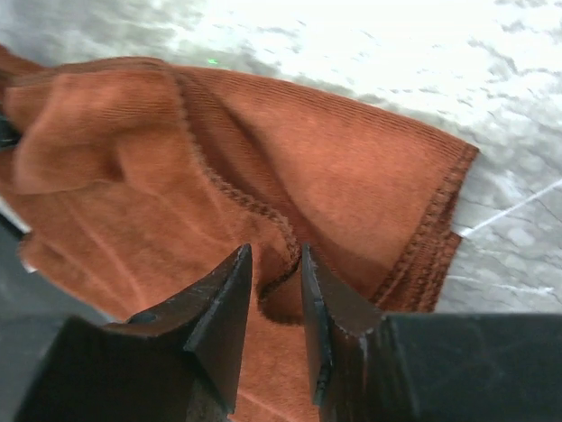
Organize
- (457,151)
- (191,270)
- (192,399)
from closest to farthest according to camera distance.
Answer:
(192,399)
(457,151)
(191,270)

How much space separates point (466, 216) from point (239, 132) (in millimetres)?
104

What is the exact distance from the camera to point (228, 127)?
0.499 ft

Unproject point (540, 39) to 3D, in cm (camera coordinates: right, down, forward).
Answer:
(9.3, -6.1, 12.3)

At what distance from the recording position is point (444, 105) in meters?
0.141

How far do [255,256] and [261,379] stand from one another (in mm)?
69

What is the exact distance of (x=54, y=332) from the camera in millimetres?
33

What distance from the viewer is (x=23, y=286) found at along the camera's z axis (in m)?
0.302

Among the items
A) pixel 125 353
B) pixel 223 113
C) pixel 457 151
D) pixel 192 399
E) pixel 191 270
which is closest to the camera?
pixel 125 353

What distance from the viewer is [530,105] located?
5.11 inches

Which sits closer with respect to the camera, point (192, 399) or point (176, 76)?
point (192, 399)

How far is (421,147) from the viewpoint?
0.432ft

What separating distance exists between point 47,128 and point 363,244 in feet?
0.509

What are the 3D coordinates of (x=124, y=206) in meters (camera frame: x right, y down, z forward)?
(-0.090, -0.003, 0.205)

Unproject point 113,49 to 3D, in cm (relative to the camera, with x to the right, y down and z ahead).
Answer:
(-9.4, -9.1, 19.8)

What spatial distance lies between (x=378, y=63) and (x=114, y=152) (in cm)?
13.3

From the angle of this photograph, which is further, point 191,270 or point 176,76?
point 191,270

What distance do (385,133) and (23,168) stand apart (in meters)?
0.190

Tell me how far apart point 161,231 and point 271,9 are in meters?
0.130

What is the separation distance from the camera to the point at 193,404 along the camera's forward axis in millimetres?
69

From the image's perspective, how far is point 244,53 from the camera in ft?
0.552

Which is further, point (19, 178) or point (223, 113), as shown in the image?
point (19, 178)

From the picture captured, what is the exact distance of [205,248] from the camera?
0.639 feet
